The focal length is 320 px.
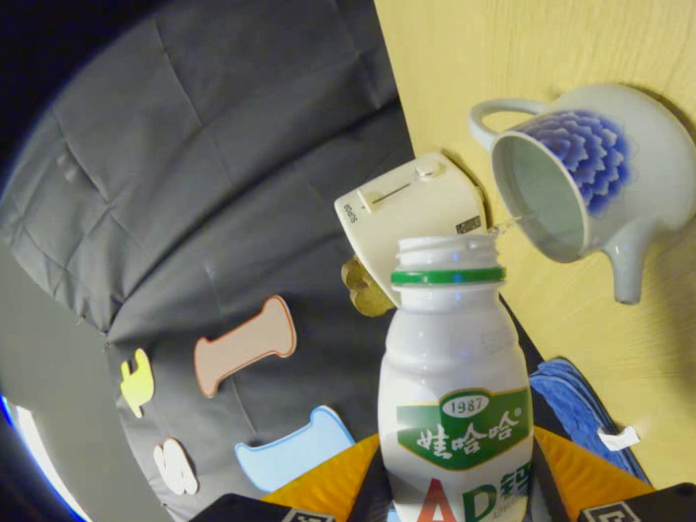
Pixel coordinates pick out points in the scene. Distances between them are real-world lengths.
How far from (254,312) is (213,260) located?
0.207 metres

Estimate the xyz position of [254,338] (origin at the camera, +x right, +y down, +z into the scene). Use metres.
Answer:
(-0.220, 0.186, 0.677)

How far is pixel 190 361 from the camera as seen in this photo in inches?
29.55

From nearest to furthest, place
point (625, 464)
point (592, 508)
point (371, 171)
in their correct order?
point (592, 508) < point (625, 464) < point (371, 171)

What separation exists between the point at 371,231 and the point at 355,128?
47.5 centimetres

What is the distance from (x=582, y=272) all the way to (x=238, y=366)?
0.686 m

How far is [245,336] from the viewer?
0.693 meters

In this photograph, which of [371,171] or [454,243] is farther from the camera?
[371,171]

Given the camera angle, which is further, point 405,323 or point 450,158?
point 450,158

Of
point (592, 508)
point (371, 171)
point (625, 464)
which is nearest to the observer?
point (592, 508)

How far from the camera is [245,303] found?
0.753 metres

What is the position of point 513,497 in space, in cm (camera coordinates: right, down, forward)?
(5.2, 9.9, 7.2)

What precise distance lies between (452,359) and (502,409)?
0.023 metres

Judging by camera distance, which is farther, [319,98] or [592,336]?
[319,98]

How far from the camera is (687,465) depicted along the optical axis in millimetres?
97

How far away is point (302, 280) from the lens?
2.308 feet

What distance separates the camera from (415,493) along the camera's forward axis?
0.262 ft

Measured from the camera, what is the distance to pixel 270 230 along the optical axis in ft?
2.431

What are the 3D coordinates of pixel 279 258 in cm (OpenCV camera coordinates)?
(-16.6, -1.0, 74.6)

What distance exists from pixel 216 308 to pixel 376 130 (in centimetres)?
63.7

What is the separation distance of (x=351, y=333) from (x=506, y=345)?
0.512 m

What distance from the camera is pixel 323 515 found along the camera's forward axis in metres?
0.059

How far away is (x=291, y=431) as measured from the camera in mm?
525
